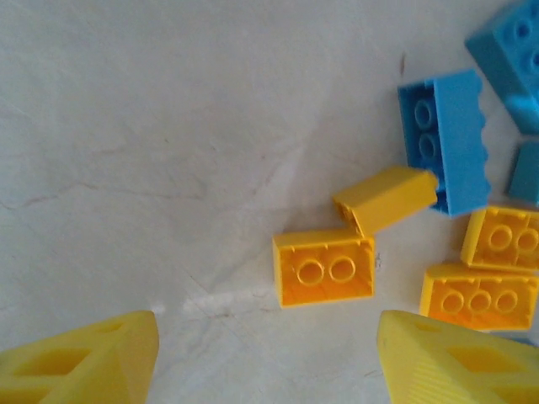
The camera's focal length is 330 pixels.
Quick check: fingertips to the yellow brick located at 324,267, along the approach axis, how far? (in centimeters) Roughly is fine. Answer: 6 centimeters
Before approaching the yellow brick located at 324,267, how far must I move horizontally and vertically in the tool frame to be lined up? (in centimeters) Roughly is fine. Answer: right by 3 centimeters / down by 3 centimeters
